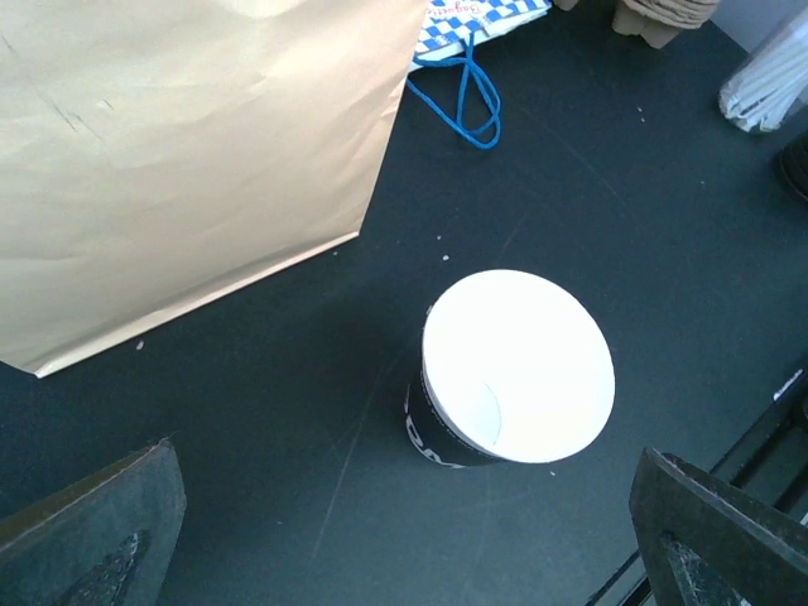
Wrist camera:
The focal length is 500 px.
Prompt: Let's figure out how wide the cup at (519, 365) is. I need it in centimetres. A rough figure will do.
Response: 9 centimetres

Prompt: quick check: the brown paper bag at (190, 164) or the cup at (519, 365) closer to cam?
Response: The brown paper bag

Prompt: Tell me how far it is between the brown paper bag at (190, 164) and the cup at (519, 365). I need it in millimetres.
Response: 201 millimetres

